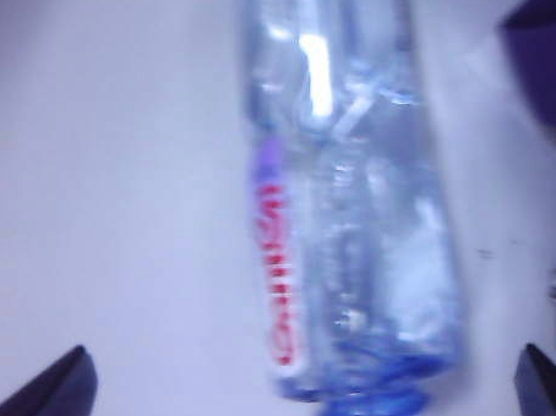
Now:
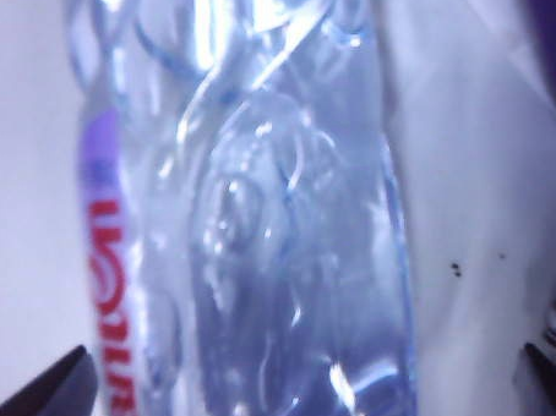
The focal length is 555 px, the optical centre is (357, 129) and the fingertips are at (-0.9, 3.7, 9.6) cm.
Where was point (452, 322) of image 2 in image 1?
[485, 290]
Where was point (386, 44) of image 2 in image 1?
[430, 106]
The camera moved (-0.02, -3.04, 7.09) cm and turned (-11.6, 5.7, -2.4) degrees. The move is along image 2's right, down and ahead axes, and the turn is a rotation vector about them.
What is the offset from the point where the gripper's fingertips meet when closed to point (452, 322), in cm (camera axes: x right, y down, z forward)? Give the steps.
Match in image 1: (485, 290)
Lens distortion: small
Without the rotation = (485, 290) rotated by (11.6, -5.7, 2.4) degrees = (420, 175)
Disparity in y = 175 - 322 = -147 px
Pixels from centre = 175 - 129 = 46 px
Depth = (focal length * move down - pixels from centre * move ahead) / disparity = (555 * (-3.04) - 46 * 7.09) / (-147) = (-1687.2 - 326.14) / (-147) = -2013.34 / (-147) = 13.7 cm
Right of the camera = (x - centre x) * depth / focal length = (452 - 357) * 13.7 / 555 = 2.3 cm
Down from the camera = (y - centre y) * depth / focal length = (322 - 129) * 13.7 / 555 = 4.8 cm
Offset = (right, down, depth) - fingertips = (2.3, 4.8, 13.7) - (-0.9, 3.7, 9.6) = (3.2, 1.1, 4.1) cm
Between the fingers? no
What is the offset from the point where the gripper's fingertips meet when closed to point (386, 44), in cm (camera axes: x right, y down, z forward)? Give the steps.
Match in image 1: (430, 106)
Lens distortion: small
Without the rotation = (430, 106) rotated by (11.6, -5.7, 2.4) degrees = (379, -6)
Disparity in y = -6 - 44 = -50 px
Pixels from centre = -6 - 129 = -135 px
Depth = (focal length * move down - pixels from centre * move ahead) / disparity = (555 * (-3.04) - (-135) * 7.09) / (-50) = (-1687.2 - (-957.15)) / (-50) = -730.05 / (-50) = 14.6 cm
Right of the camera = (x - centre x) * depth / focal length = (386 - 357) * 14.6 / 555 = 0.8 cm
Down from the camera = (y - centre y) * depth / focal length = (44 - 129) * 14.6 / 555 = -2.2 cm
Offset = (right, down, depth) - fingertips = (0.8, -2.2, 14.6) - (-0.9, 3.7, 9.6) = (1.7, -5.9, 5.0) cm
Between the fingers? no
